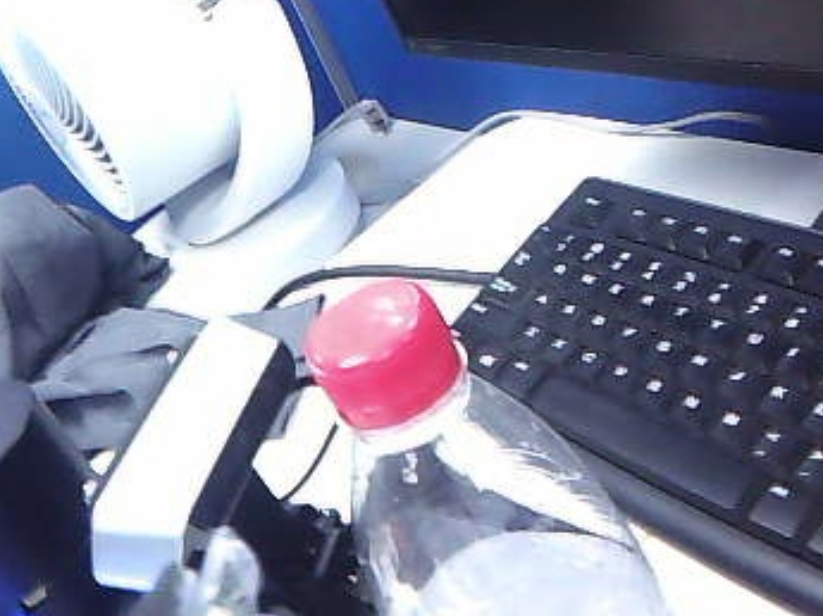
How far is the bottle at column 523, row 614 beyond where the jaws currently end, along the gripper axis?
9.5 cm.
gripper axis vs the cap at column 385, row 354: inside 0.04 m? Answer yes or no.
No.
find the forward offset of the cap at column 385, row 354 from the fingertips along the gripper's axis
12.0 cm.
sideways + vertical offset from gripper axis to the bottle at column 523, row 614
5.8 cm to the right / 13.6 cm down.
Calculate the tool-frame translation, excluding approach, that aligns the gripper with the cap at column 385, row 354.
2.6 cm to the right / 8.1 cm down.
